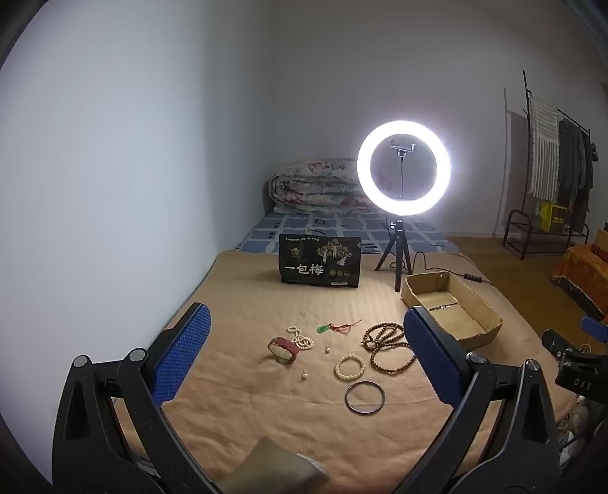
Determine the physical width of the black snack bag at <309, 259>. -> That'd be about 14 cm.
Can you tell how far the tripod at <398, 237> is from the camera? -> Somewhere near 65 cm.
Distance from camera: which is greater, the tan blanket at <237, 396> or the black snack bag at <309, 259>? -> It's the black snack bag.
